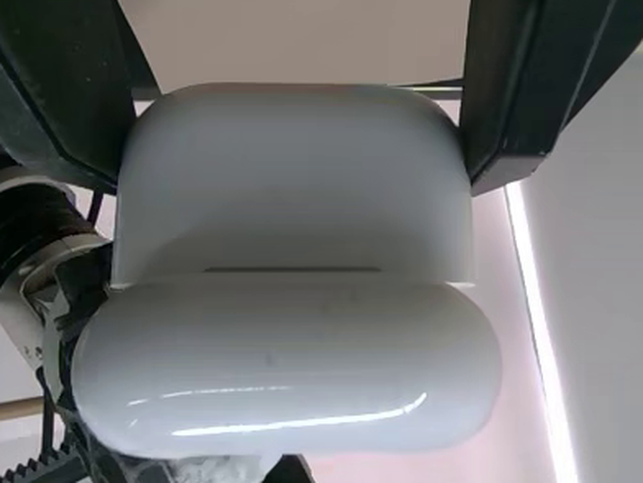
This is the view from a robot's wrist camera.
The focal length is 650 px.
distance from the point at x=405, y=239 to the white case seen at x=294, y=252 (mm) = 15
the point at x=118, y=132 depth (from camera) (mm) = 91
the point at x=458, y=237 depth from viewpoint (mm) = 88
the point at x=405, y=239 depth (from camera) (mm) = 87
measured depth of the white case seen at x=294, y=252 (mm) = 86
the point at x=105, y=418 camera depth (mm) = 72
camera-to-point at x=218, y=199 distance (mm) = 87
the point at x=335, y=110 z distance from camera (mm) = 90
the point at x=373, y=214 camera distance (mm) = 87
